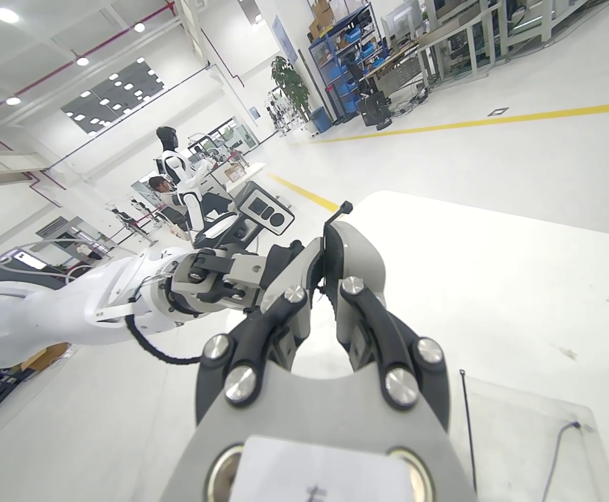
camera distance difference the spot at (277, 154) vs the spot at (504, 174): 13.8ft
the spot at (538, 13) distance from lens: 7.6ft
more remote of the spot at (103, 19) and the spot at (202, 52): the spot at (202, 52)
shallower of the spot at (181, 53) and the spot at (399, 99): the spot at (399, 99)
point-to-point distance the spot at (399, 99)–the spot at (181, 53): 18.0ft
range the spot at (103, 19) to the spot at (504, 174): 23.6ft
